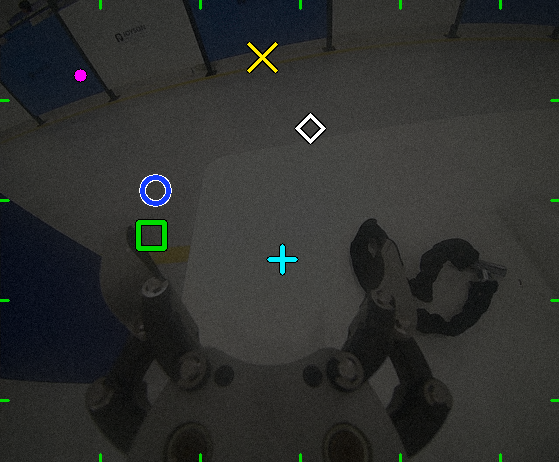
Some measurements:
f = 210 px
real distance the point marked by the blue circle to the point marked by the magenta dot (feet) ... 8.2
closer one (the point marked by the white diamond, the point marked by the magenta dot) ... point marked by the white diamond
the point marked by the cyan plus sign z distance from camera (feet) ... 1.1
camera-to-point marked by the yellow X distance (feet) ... 8.0
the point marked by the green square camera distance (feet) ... 3.9
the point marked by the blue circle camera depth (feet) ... 4.6
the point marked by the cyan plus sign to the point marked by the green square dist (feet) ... 3.6
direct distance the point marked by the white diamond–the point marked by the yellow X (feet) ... 5.4
